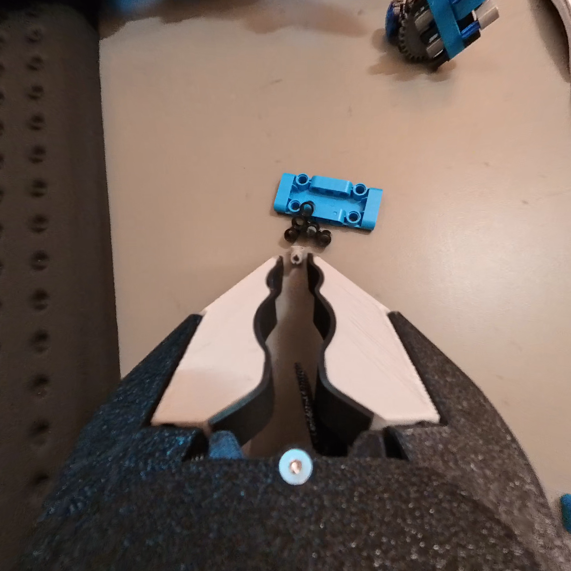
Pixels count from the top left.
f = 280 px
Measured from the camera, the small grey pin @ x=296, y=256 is 15.3 cm away.
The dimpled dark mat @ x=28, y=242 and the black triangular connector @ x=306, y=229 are 15.0 cm apart.
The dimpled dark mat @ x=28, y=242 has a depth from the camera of 15.9 cm.
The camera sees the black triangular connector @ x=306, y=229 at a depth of 15.4 cm.
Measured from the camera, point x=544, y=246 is 13.6 cm away.
